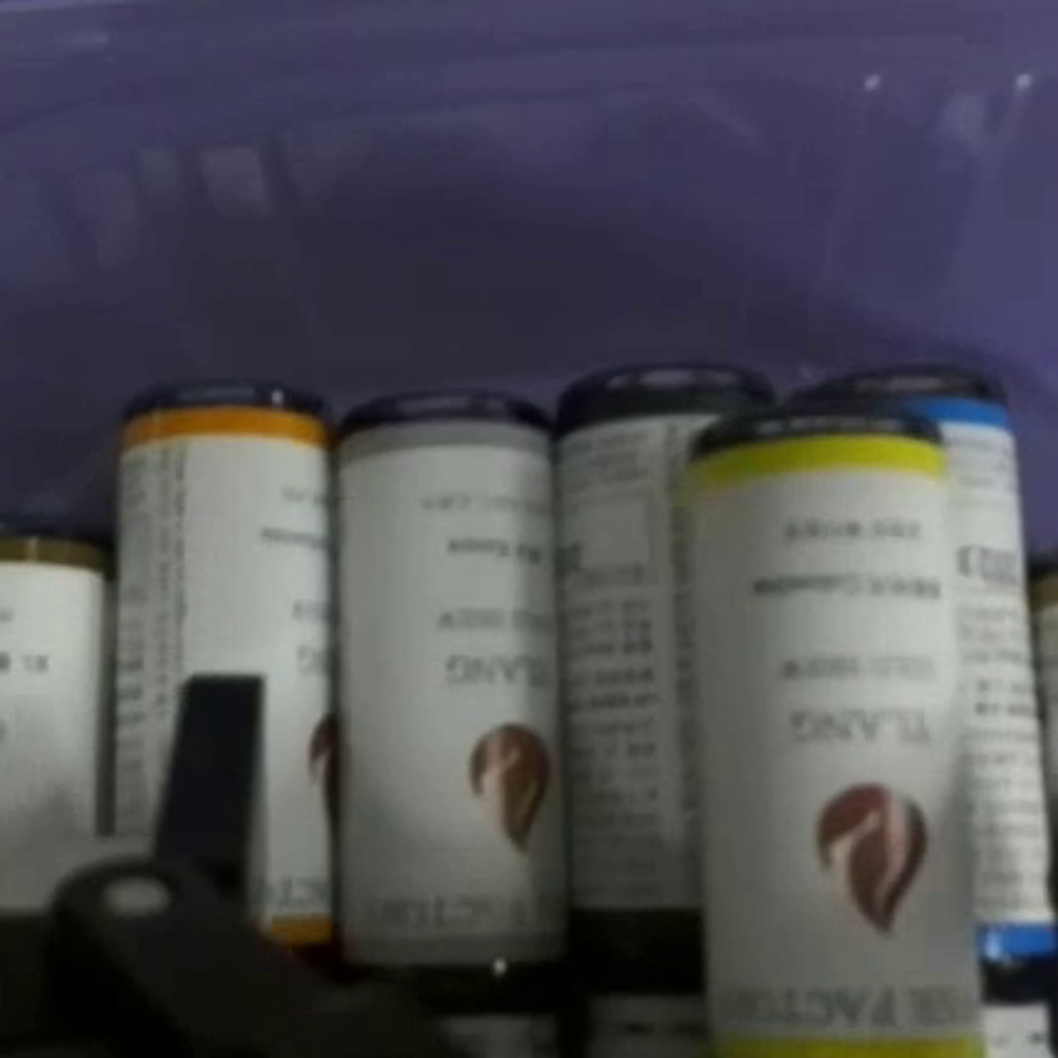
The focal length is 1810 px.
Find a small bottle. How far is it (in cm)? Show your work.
Pixel: (841, 898)
Endpoints: (706, 777), (960, 766)
Apparent size = sqrt((960 - 706)**2 + (777 - 766)**2) = 254 px
Real size ~ 2.2 cm
Distance from the camera = focal length * real size / apparent size = 1810 * 2.2 / 254 = 15.7 cm
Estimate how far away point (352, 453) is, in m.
0.195
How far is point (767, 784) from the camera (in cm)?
16.2
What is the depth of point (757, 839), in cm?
16.2
